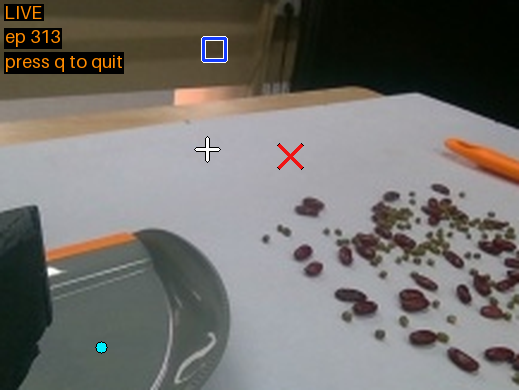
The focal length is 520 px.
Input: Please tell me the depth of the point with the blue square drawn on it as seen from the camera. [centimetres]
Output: 184.0
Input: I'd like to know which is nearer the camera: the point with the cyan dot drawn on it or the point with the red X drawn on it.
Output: point with the cyan dot drawn on it
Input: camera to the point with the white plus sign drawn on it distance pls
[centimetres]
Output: 45.6
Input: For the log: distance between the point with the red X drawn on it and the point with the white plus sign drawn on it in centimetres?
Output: 7.5
